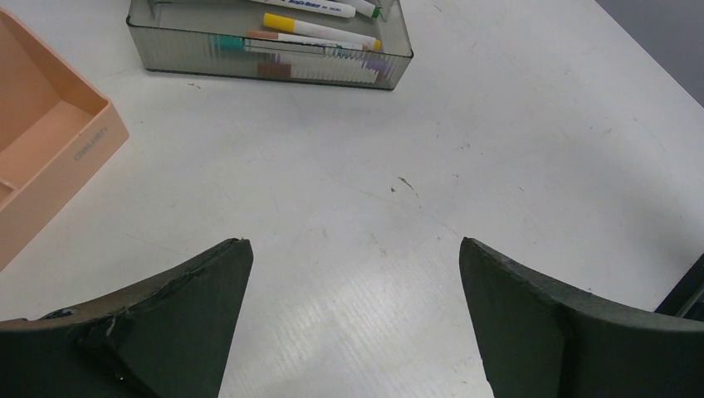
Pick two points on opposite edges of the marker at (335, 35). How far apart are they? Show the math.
Actual size ≈ 12.4 cm
Opposite edges: (263, 19), (380, 46)
Size in pixels = √((380 - 263)² + (46 - 19)²) = 120 px
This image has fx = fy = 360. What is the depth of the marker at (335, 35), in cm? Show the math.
Depth = focal length · actual size / size in pixels = 360 · 12.4 / 120 = 37.2 cm
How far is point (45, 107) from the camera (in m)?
0.28
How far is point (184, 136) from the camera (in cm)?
30.6
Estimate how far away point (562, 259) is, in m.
0.35
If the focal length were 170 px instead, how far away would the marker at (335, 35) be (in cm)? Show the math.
Depth = focal length · actual size / size in pixels = 170 · 12.4 / 120 = 17.6 cm
